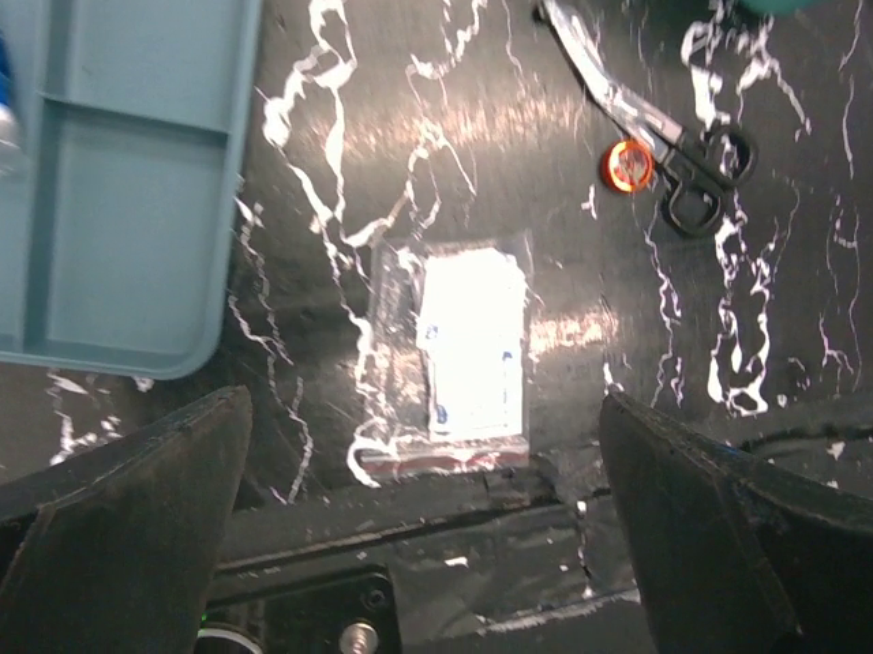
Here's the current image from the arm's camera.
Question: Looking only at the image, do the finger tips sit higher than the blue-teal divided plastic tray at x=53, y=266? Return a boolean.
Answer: False

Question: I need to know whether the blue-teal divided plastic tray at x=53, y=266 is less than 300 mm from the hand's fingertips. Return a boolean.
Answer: True

